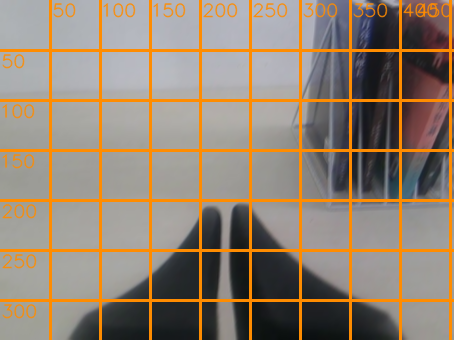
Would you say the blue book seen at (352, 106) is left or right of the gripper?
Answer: Right, as far as I can tell.
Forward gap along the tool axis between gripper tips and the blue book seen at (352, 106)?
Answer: Looks like 26.8 centimetres.
